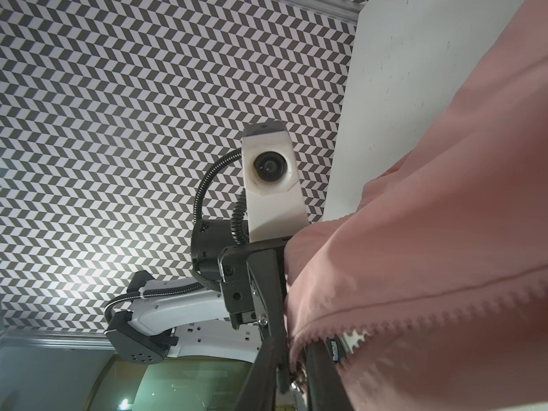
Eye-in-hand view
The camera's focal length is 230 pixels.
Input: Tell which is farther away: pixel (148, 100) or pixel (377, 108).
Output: Pixel (148, 100)
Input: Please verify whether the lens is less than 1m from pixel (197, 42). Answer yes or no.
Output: Yes
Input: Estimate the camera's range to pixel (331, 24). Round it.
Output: 0.65m
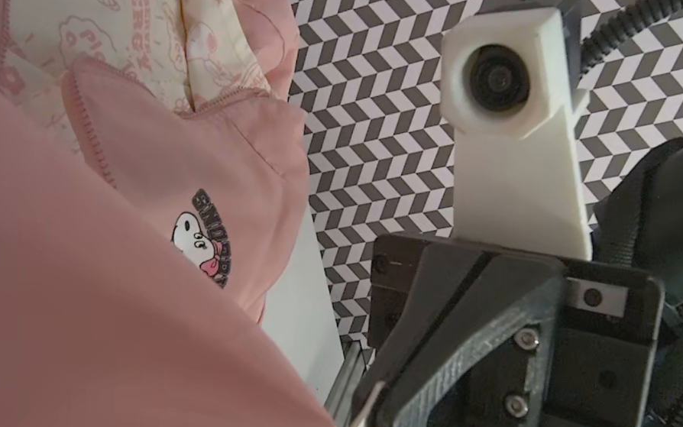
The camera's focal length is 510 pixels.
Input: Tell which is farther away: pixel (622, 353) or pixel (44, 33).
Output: Pixel (44, 33)
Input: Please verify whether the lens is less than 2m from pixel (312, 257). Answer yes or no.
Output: Yes
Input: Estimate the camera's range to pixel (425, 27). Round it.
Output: 0.61m
